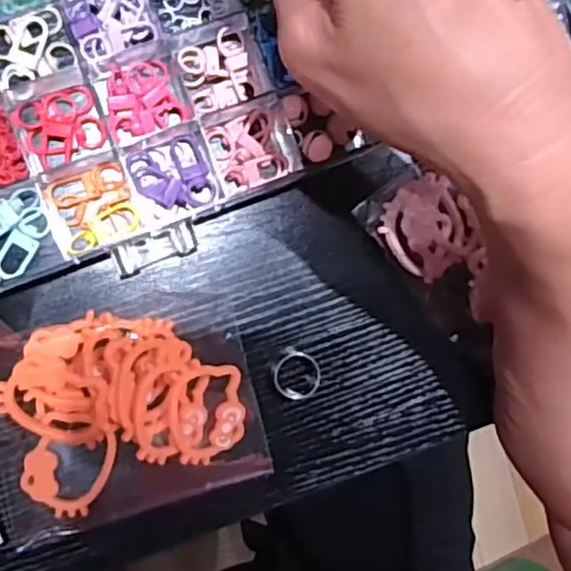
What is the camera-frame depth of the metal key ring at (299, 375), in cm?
28.5
